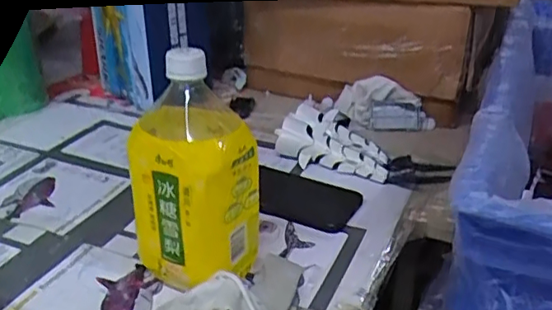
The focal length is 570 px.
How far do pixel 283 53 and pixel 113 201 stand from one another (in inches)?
15.79

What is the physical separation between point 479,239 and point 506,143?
160mm

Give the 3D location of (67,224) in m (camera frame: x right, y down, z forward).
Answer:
(-0.213, 0.071, 0.588)

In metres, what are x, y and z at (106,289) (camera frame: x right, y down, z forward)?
(-0.149, 0.118, 0.503)

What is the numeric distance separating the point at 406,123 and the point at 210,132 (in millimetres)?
392

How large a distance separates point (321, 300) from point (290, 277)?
0.037 m

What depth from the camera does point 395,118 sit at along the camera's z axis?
2.681 ft

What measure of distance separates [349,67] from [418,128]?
0.433 feet

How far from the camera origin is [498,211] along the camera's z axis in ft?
1.426

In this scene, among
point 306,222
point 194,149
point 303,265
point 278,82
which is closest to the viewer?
point 194,149

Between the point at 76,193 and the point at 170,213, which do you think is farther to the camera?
the point at 76,193

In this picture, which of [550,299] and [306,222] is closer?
[550,299]

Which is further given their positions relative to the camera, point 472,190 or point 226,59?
point 226,59

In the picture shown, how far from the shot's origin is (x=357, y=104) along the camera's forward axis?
81.2cm

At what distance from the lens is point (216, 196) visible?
1.469ft

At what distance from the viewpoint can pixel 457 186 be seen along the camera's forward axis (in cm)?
45.7

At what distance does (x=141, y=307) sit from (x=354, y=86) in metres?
0.474

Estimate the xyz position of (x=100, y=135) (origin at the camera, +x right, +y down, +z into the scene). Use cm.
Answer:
(-23.1, -2.6, 75.8)

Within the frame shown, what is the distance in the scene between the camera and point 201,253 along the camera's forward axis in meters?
0.464

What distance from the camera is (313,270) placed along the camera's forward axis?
525 millimetres

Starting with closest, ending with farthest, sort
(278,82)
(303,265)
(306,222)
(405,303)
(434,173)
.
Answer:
(303,265), (306,222), (434,173), (405,303), (278,82)

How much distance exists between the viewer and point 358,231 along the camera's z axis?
586mm

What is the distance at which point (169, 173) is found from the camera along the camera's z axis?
44.1cm
